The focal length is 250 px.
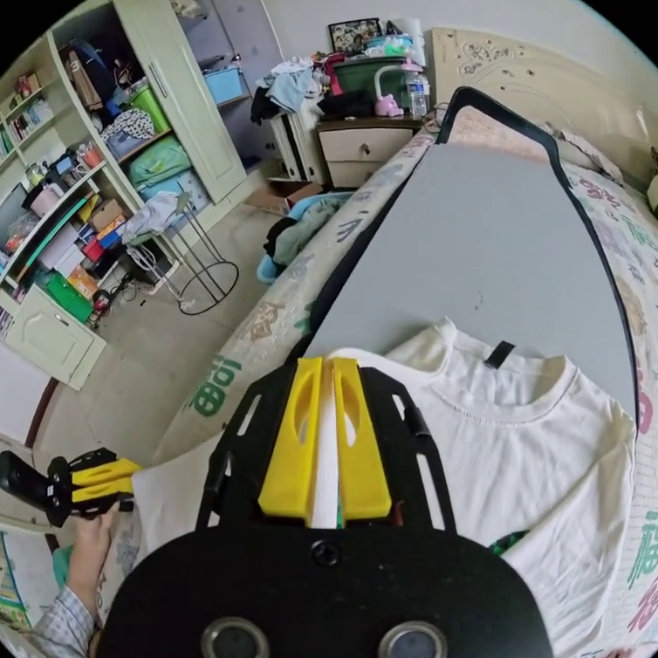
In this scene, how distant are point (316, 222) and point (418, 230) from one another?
0.499 meters

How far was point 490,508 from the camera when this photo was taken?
0.601 ft

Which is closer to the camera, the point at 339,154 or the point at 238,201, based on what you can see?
the point at 339,154

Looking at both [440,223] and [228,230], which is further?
[228,230]

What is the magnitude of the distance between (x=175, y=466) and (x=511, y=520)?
444mm

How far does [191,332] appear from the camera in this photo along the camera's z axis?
4.447 ft

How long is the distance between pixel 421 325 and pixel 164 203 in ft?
4.048

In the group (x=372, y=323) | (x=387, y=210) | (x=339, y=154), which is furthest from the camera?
(x=339, y=154)

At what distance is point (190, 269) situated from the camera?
1762 millimetres

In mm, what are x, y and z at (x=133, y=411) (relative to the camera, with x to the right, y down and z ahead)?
(-1167, 446, 1134)

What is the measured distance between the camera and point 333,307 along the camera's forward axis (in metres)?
0.391

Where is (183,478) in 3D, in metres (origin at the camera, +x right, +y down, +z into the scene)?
(-0.205, 0.201, 0.265)

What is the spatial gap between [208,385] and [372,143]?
160.3 centimetres

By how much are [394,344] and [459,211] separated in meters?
0.414

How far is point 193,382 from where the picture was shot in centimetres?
114.9

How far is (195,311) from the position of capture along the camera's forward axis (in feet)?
4.754

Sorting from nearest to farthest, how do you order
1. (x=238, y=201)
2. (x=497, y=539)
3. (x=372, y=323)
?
(x=497, y=539) < (x=372, y=323) < (x=238, y=201)

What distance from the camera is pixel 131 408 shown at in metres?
1.148

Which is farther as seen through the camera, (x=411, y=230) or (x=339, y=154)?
(x=339, y=154)

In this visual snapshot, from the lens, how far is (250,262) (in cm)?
161.8

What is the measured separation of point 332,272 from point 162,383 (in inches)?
49.99

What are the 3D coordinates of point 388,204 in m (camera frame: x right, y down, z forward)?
(0.149, -0.318, 0.581)

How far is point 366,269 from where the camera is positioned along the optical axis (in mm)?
433
